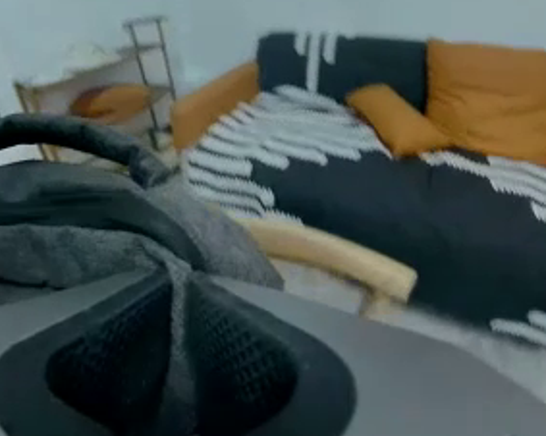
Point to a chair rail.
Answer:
(340, 259)

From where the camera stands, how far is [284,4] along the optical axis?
1264mm

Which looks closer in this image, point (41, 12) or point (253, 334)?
point (253, 334)

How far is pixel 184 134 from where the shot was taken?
1126 millimetres

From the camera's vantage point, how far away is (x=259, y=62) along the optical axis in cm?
147.2

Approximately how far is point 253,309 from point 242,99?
1.443 metres

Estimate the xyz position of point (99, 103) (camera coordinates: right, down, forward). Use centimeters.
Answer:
(-81.2, -52.1, 114.8)

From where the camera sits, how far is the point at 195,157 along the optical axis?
115.7cm

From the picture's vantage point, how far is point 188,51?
1656mm

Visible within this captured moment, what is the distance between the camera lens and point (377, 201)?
0.930 metres

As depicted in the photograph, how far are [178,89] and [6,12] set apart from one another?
1202mm

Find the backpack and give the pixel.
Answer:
(39, 209)

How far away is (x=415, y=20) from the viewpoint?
1.119 metres

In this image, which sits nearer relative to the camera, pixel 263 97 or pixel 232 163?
pixel 232 163

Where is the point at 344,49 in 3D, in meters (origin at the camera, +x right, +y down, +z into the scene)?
(0.380, -0.760, 1.275)

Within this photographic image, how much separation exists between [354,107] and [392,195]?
20.90 inches

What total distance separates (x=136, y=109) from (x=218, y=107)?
0.438 meters

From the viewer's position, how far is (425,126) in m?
1.083

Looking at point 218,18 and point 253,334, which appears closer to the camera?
point 253,334
